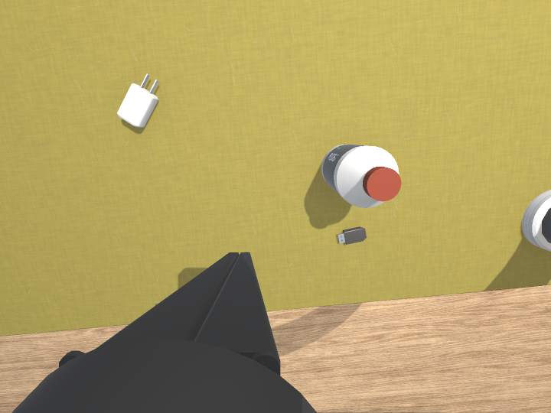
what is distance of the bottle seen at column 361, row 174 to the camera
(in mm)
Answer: roughly 268mm
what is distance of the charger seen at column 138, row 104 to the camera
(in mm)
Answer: roughly 358mm
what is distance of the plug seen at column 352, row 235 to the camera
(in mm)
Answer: roughly 412mm
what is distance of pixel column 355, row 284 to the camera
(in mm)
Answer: roughly 441mm
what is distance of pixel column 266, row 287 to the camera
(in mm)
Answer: roughly 443mm
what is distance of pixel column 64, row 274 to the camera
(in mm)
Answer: roughly 441mm
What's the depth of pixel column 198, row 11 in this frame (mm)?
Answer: roughly 357mm
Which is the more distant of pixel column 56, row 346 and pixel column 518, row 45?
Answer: pixel column 56, row 346
